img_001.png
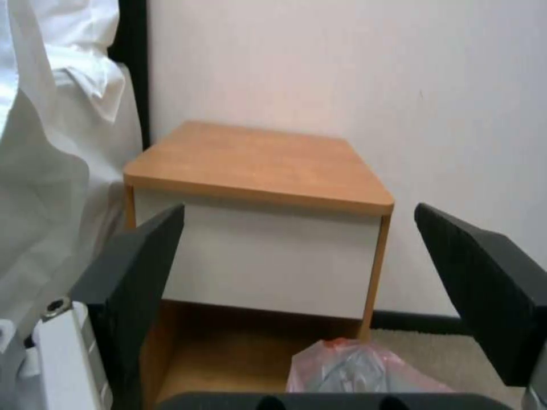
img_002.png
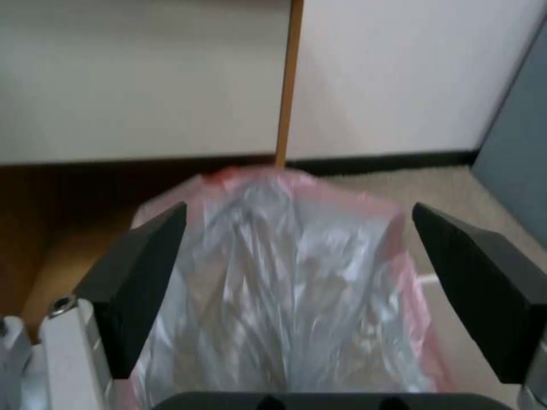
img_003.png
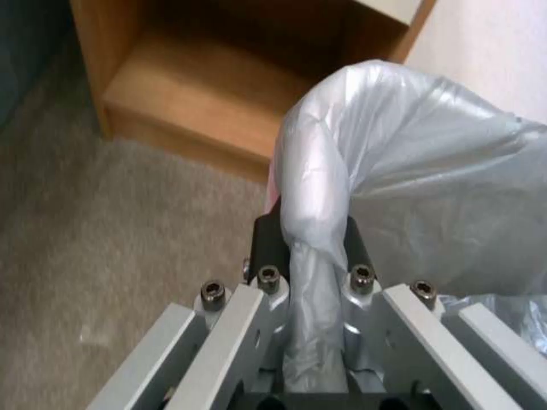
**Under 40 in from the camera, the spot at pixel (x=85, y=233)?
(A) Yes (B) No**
(A)

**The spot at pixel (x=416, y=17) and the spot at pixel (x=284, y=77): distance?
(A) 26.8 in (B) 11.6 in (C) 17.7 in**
(B)

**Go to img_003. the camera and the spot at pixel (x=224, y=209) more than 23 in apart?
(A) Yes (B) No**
(B)

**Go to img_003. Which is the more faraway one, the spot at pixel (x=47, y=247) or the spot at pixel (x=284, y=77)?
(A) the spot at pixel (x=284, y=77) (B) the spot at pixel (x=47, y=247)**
(A)

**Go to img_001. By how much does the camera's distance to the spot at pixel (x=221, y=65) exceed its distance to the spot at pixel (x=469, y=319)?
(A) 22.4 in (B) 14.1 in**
(A)

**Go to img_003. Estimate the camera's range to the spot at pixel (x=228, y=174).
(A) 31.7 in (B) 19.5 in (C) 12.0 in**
(B)

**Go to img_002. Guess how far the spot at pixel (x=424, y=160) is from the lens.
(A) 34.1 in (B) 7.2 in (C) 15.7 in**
(A)

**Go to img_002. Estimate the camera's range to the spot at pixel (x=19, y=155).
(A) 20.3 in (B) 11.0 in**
(B)

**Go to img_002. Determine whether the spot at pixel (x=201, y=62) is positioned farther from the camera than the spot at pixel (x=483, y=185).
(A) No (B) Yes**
(A)

